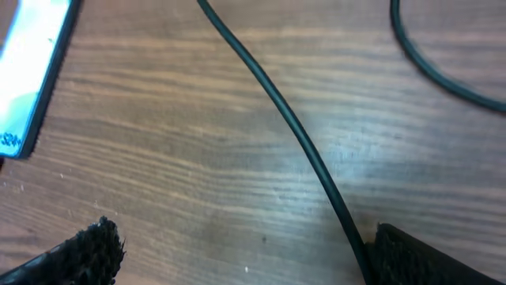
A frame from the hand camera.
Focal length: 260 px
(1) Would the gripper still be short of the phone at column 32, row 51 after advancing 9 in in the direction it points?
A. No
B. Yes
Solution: A
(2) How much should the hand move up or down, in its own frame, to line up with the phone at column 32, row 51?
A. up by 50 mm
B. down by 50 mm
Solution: A
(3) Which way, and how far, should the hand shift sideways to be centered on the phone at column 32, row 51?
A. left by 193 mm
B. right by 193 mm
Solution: A
